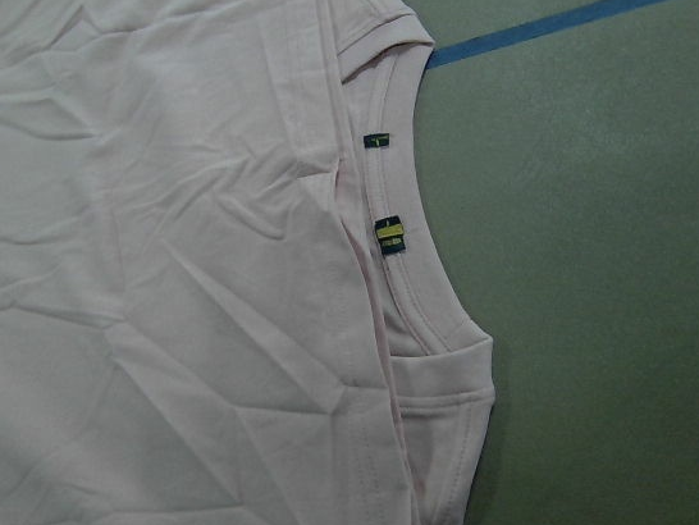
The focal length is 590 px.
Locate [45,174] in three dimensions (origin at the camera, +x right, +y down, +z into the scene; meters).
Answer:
(-0.177, -0.051, 0.338)

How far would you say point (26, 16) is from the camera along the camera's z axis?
391 mm

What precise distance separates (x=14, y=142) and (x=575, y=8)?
324mm

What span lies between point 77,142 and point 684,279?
1.039ft

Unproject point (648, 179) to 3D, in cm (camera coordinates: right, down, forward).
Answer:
(12.4, -3.4, 25.0)

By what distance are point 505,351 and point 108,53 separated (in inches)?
11.49

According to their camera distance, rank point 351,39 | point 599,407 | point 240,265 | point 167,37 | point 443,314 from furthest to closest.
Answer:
point 167,37, point 351,39, point 240,265, point 443,314, point 599,407

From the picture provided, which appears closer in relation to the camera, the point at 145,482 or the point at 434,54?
the point at 145,482

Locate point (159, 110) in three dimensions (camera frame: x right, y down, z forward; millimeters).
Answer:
(-108, -86, 331)

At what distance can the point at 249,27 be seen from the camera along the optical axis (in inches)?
13.18

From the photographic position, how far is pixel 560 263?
0.248m

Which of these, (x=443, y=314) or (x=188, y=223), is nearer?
(x=443, y=314)

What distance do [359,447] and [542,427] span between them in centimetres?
7.2

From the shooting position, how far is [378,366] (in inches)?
9.87

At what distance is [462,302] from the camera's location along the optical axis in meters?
0.253

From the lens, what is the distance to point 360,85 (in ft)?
0.994

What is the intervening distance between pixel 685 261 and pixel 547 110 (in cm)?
8.8

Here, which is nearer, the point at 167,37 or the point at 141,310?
the point at 141,310

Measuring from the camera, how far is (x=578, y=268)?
9.66 inches

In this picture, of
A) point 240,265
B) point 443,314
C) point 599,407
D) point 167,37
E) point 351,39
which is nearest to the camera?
point 599,407

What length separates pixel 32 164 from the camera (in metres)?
0.343

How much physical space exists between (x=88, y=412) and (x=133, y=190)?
117 millimetres

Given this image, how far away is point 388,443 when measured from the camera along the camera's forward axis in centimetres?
24.0
